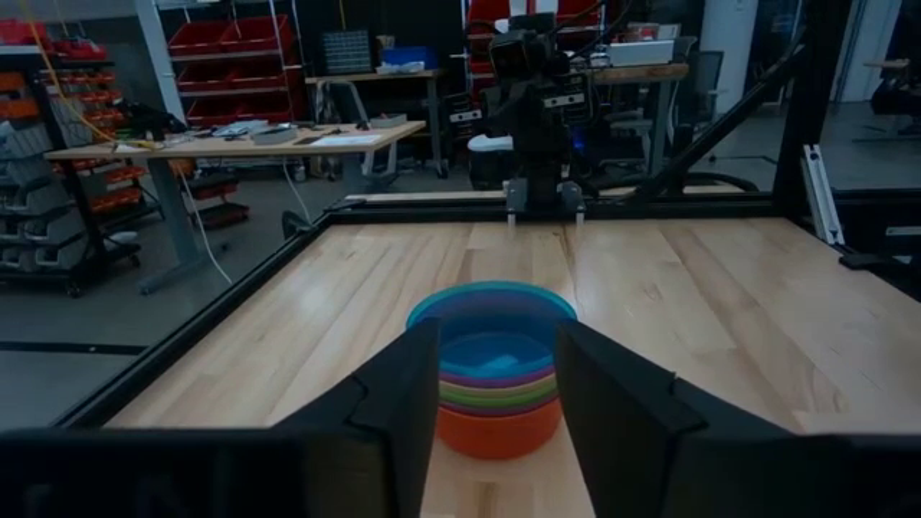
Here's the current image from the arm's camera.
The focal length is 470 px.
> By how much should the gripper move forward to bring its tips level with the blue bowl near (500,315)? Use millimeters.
~246 mm.
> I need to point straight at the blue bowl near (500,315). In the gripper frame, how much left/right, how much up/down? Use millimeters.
Right 18 mm and down 114 mm.
